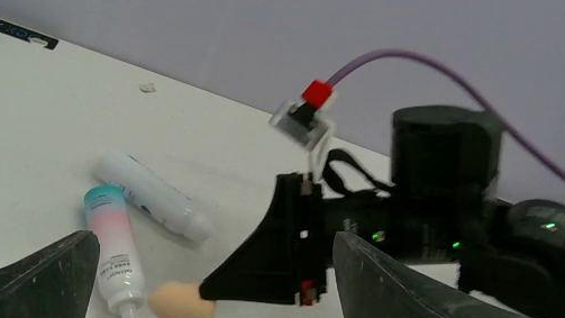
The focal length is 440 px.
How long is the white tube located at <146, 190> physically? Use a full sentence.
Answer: Lengthwise, the white tube located at <146, 190> comes in at around 6.1 in.
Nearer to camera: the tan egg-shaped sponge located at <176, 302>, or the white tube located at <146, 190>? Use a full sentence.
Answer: In this photo, of the tan egg-shaped sponge located at <176, 302> and the white tube located at <146, 190>, the one closer to the camera is the tan egg-shaped sponge.
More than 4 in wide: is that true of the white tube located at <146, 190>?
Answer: No.
